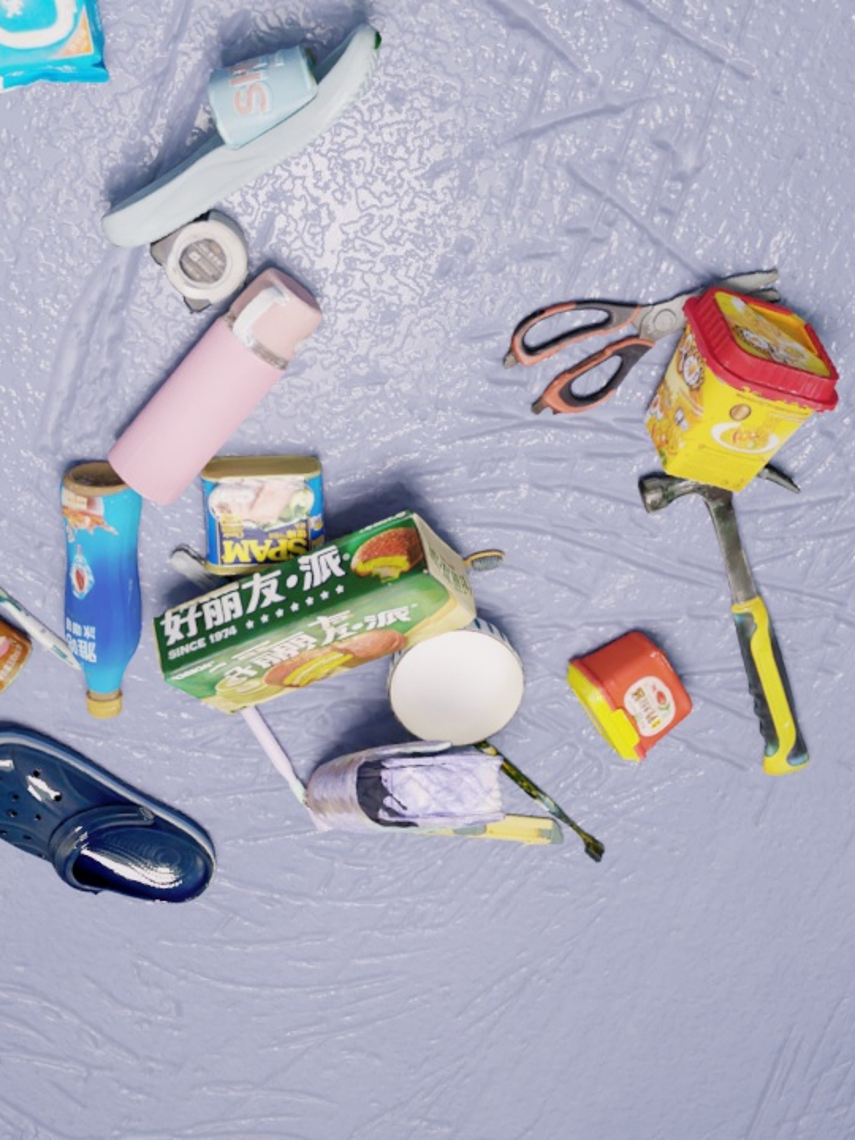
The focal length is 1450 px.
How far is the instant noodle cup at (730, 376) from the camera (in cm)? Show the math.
Edges: (778, 303), (712, 487)
Real size parallel to the image plane ≈ 15.2 cm
Size in pixels = √((778 - 712)² + (487 - 303)²) = 195 px
Depth = focal length · real size / size in pixels = 1450 · 15.2 / 195 = 113.0 cm
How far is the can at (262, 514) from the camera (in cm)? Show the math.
Edges: (204, 514), (323, 514)
Real size parallel to the image plane ≈ 9.6 cm
Size in pixels = 323 - 204 = 119 px
Depth = focal length · real size / size in pixels = 1450 · 9.6 / 119 = 117.0 cm
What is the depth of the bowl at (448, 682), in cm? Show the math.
Edges: (388, 682), (524, 682)
Real size parallel to the image plane ≈ 11.7 cm
Size in pixels = 524 - 388 = 136 px
Depth = focal length · real size / size in pixels = 1450 · 11.7 / 136 = 124.7 cm
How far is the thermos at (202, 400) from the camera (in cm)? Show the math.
Edges: (300, 282), (131, 488)
Real size parallel to the image plane ≈ 20.4 cm
Size in pixels = √((300 - 131)² + (488 - 282)²) = 266 px
Depth = focal length · real size / size in pixels = 1450 · 20.4 / 266 = 111.2 cm
